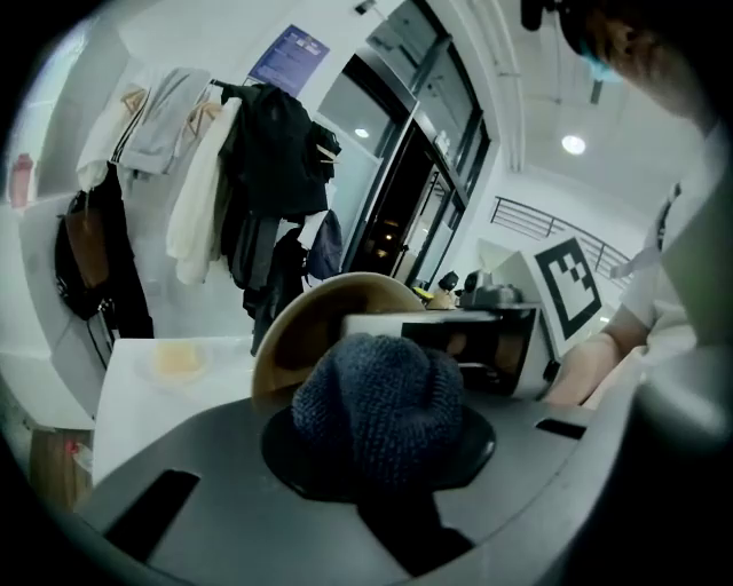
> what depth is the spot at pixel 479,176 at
The camera is 9.9 ft from the spot at pixel 479,176.
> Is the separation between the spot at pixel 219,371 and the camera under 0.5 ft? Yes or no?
no
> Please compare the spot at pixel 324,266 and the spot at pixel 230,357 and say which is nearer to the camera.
The spot at pixel 230,357 is the nearer one.
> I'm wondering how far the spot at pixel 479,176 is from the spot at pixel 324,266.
Somewhere around 13.5 ft.
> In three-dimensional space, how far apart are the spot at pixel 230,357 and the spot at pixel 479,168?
Straight line: 15.5 ft.
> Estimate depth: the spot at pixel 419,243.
Somewhere near 8.9 ft.
